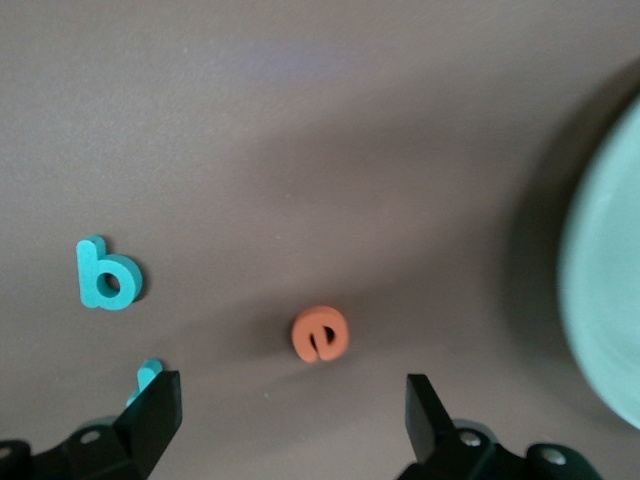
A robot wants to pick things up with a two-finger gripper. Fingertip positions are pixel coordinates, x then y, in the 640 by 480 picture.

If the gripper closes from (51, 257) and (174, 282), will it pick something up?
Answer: Yes

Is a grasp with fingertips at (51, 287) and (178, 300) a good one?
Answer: Yes

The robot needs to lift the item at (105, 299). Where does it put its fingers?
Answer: [[62, 265], [166, 277]]

